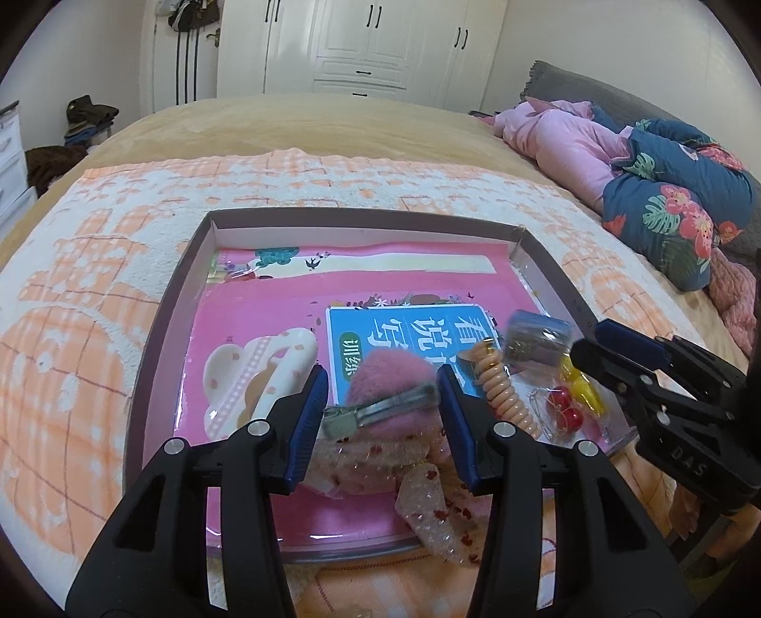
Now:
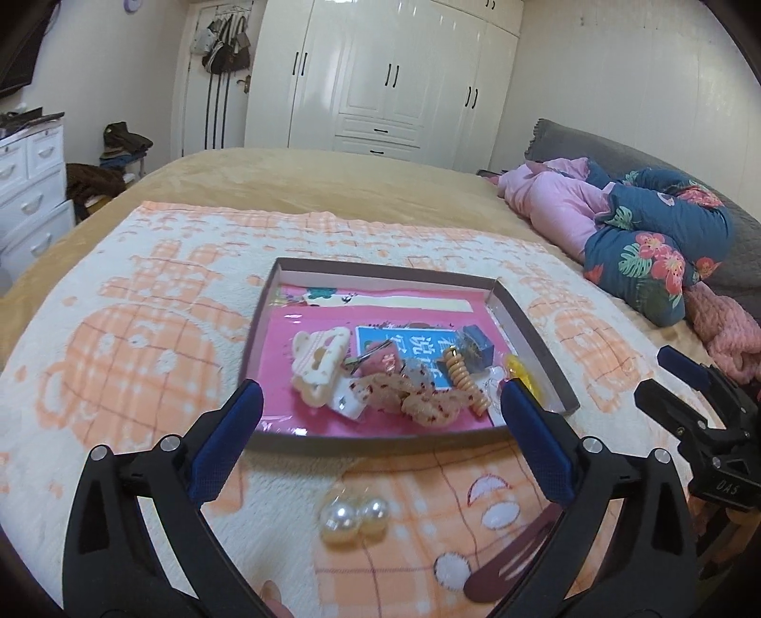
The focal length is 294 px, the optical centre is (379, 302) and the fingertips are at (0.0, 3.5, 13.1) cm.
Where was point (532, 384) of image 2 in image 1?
[592, 393]
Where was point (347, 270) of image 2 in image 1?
[315, 219]
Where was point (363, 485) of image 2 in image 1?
[351, 592]
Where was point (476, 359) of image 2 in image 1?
[512, 352]
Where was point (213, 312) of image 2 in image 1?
[127, 305]
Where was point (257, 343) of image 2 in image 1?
[168, 352]
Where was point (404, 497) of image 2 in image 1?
[415, 599]
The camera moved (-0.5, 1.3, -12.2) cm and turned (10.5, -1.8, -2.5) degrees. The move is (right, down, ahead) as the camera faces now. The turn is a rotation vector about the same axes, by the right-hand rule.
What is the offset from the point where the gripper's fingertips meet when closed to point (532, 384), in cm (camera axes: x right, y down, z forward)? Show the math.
In image 1: (592, 393)
Lens distortion: too large to triangulate
Depth by eye ~ 26.2 cm
Right of the camera ~ 15.5 cm
Down from the camera ~ 8.3 cm
From the fingertips = (right, down, depth) - fingertips = (15.5, 8.3, 26.2) - (0.0, 3.5, 13.1) = (15.5, 4.8, 13.1) cm
Between the fingers? no
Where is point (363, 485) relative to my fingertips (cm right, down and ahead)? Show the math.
In image 1: (351, 592)
Lens distortion: too large to triangulate
Depth by eye ~ 18.2 cm
Right of the camera ~ -1.2 cm
Down from the camera ~ 13.1 cm
From the fingertips = (right, down, depth) - fingertips = (-1.2, 13.1, 18.2) - (0.0, 3.5, 13.1) = (-1.2, 9.6, 5.1) cm
Between the fingers? no
